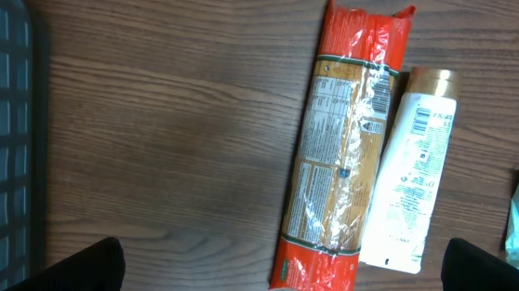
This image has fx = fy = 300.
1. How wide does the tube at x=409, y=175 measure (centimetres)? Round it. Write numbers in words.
Six centimetres
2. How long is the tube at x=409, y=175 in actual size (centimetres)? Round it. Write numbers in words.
Twenty-one centimetres
